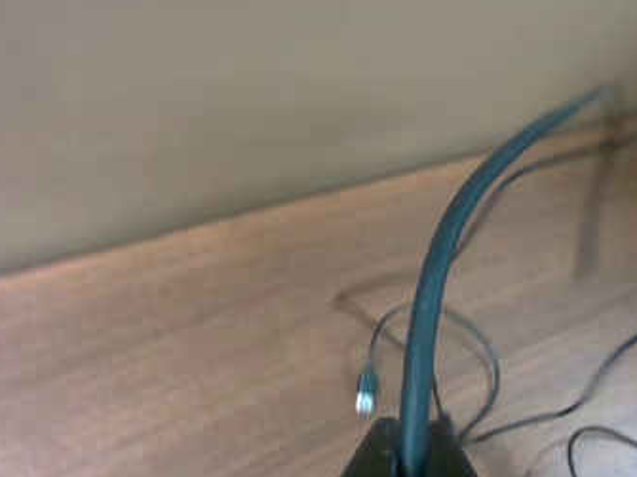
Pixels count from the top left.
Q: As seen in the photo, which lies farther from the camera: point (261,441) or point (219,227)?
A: point (219,227)
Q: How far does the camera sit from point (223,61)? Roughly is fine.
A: 0.47 m
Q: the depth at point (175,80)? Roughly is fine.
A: 0.47 m
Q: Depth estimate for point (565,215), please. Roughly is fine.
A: 0.66 m
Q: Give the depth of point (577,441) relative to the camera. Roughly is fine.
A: 0.50 m
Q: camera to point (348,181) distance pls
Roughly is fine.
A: 0.65 m
